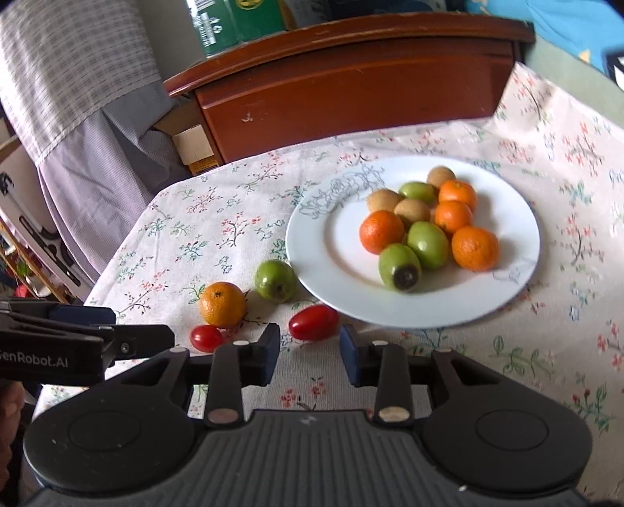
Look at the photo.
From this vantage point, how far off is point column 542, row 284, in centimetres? About 15.3 cm
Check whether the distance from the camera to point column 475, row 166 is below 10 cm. No
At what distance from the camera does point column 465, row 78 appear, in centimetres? About 27.4 cm
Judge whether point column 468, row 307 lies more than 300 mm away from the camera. No
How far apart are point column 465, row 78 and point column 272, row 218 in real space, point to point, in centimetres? About 30.2 cm
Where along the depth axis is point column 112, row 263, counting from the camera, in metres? About 0.322 m
